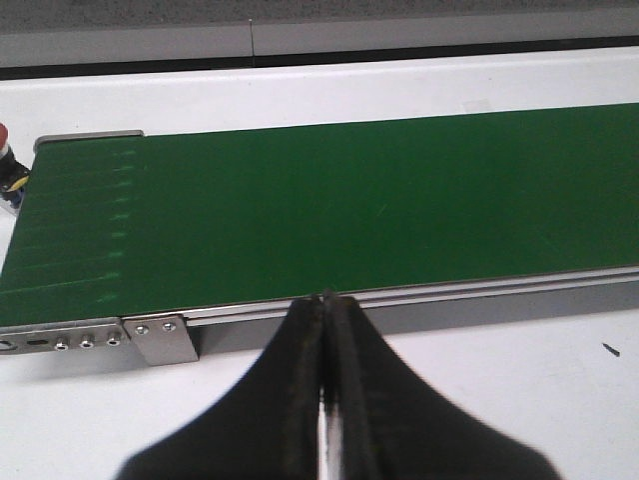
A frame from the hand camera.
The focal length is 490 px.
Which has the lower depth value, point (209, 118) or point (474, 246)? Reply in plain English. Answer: The closer one is point (474, 246).
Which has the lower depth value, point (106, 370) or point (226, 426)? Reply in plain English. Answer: The closer one is point (226, 426).
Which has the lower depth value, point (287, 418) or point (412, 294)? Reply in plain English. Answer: The closer one is point (287, 418).
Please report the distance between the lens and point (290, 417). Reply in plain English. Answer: It's roughly 0.066 metres from the lens.
